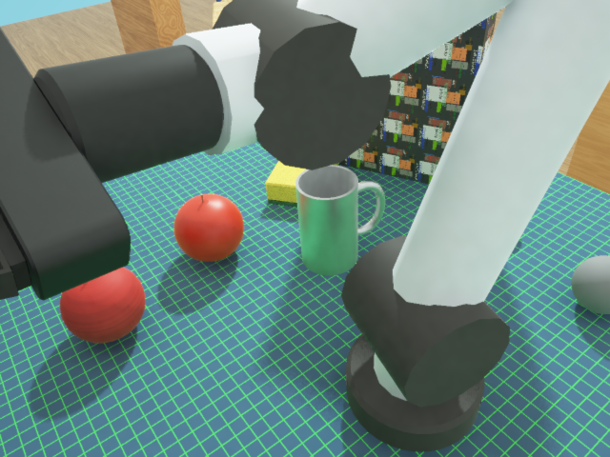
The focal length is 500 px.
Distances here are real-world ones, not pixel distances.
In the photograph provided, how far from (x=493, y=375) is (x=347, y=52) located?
0.324m

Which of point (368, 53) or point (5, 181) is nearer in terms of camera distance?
point (5, 181)

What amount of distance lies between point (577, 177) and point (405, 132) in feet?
4.600

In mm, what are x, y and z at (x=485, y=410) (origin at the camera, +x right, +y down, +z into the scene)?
(153, 154, 426)

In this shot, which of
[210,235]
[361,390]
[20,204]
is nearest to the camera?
[20,204]

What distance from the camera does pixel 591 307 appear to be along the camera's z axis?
48.1 centimetres

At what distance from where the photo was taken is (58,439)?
429 mm

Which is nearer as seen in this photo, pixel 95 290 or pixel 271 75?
pixel 271 75

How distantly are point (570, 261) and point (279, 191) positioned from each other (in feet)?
1.157

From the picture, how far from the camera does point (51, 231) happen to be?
19.0 cm

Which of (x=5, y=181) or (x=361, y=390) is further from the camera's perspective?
(x=361, y=390)

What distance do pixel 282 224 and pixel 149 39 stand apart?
1.394 metres

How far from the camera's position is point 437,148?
649 millimetres

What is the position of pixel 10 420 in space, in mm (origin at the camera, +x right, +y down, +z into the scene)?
(-261, 170, 446)

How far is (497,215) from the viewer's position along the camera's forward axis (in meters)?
0.299

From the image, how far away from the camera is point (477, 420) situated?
419mm

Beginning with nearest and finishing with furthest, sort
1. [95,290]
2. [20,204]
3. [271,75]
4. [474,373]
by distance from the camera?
[20,204] < [271,75] < [474,373] < [95,290]

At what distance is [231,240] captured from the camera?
1.837ft

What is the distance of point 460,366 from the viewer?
35.1 cm

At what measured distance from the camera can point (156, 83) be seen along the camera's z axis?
0.786ft

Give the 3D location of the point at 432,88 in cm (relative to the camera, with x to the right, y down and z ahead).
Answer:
(15.3, -16.9, 60.6)

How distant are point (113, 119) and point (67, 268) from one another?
0.073 metres

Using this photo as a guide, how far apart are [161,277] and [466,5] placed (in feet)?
1.440
